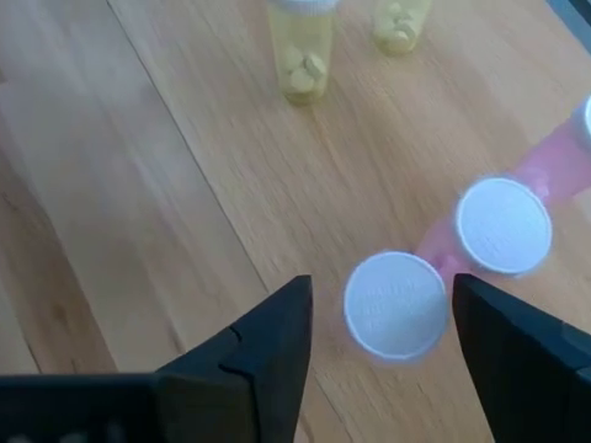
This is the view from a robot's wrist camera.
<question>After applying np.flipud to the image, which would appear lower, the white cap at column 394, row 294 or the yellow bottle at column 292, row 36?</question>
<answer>The yellow bottle.</answer>
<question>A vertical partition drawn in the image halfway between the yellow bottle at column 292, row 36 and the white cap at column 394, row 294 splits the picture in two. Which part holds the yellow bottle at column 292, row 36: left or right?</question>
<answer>Left.</answer>
